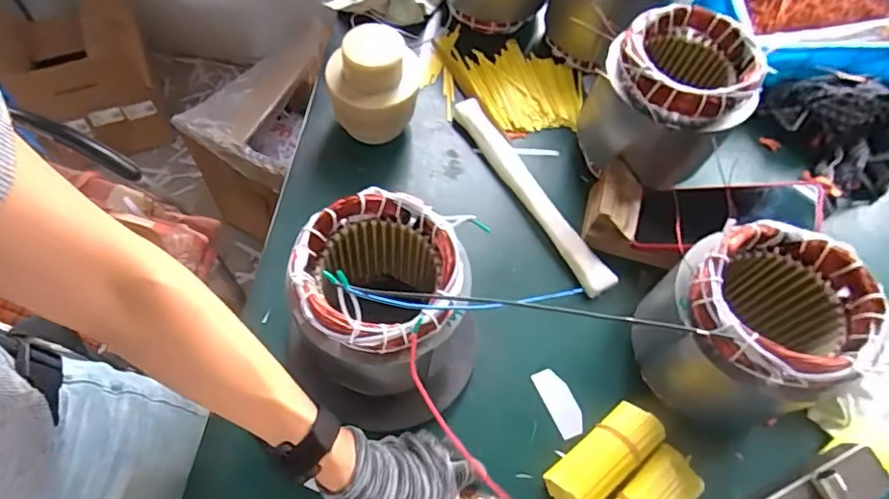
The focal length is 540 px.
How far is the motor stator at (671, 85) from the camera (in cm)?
61.9
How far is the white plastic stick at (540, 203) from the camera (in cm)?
65.0
